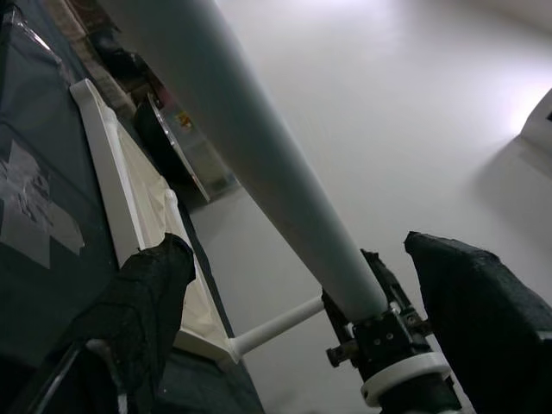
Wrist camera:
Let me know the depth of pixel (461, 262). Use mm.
About 82 mm.

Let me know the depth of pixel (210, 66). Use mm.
About 114 mm.

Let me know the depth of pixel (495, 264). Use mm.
About 78 mm.

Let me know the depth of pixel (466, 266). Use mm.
About 80 mm.

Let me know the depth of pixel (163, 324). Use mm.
About 81 mm.

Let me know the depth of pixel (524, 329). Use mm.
About 63 mm.

